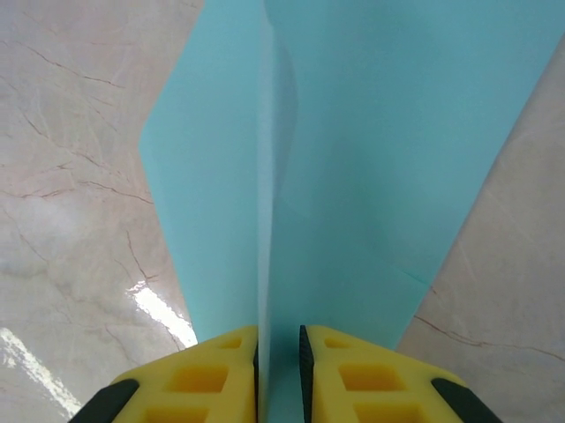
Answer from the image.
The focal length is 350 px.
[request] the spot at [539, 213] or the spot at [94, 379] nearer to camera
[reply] Of the two, the spot at [539, 213] and the spot at [94, 379], the one nearest the camera is the spot at [539, 213].
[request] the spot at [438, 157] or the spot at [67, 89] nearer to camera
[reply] Of the two, the spot at [438, 157] and the spot at [67, 89], the one nearest the camera is the spot at [438, 157].
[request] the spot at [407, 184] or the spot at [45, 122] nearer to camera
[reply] Of the two, the spot at [407, 184] and the spot at [45, 122], the one nearest the camera is the spot at [407, 184].
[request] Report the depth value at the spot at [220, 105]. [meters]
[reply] The distance from the camera to the spot at [220, 105] comes out to 0.104 metres.
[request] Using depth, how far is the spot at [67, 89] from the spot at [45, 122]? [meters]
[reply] The real-world distance between the spot at [67, 89] and the spot at [45, 122] is approximately 0.014 metres.
